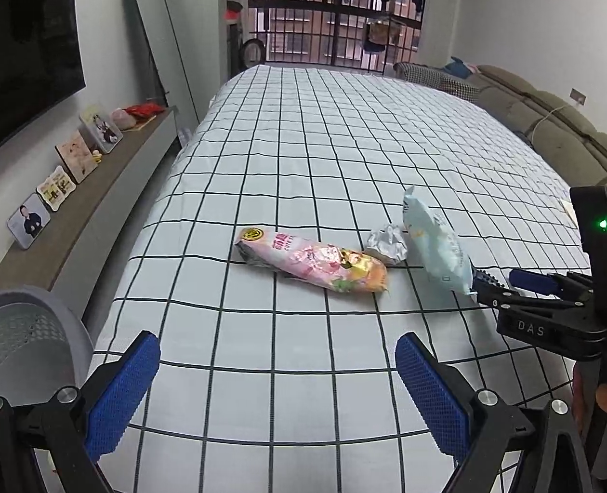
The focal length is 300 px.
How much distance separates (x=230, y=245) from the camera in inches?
9.88

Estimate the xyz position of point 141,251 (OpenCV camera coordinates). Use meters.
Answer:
(-0.143, 0.004, 0.234)

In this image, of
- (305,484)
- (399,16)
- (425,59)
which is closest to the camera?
(305,484)

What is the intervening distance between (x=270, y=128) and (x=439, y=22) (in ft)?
13.21

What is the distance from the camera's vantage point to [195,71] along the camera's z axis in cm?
178.0

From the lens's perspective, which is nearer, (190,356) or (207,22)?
(190,356)

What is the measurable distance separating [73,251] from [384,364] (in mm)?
910

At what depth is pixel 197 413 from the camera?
147mm

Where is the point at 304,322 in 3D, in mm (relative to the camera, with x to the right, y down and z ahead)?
(1, 53, 203)

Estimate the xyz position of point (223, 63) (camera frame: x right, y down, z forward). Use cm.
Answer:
(-58.5, -141.5, 189.8)

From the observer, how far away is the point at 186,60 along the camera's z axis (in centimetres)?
170.4

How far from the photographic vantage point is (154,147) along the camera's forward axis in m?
1.32

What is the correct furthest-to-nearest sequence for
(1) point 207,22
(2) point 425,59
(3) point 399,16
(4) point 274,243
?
(2) point 425,59
(3) point 399,16
(1) point 207,22
(4) point 274,243

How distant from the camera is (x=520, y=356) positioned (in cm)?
18.9

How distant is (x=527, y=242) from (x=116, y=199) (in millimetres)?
1229

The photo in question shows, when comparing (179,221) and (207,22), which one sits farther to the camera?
(207,22)

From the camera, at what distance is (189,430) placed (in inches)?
5.47

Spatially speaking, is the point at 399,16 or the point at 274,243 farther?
the point at 399,16

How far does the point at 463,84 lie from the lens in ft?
4.24

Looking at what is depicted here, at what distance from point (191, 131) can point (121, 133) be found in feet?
2.62

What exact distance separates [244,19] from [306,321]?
3.62 meters

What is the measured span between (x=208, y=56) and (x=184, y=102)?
0.39 m

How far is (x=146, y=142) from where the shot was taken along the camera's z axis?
47.69 inches
